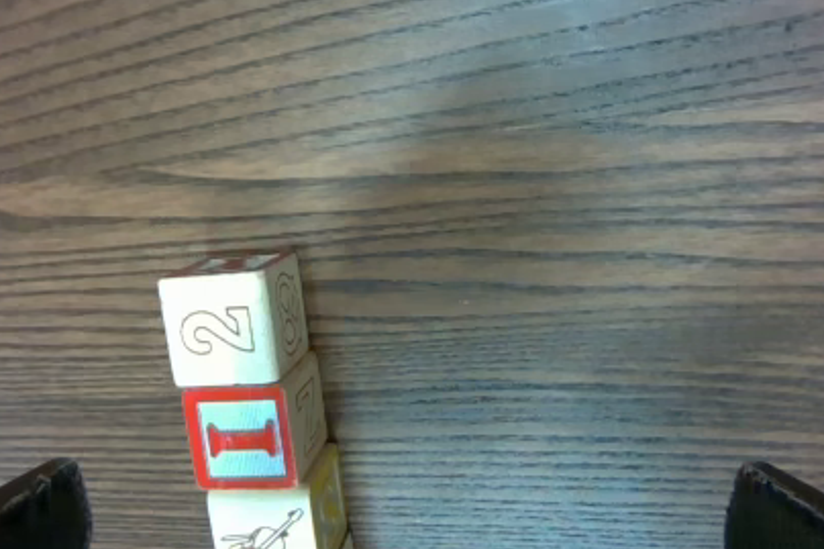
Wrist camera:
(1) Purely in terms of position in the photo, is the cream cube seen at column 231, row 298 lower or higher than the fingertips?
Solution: Higher.
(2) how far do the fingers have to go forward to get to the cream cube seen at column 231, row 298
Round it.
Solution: 3 inches.
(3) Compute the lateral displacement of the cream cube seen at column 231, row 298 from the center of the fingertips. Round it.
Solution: Left by 2 inches.
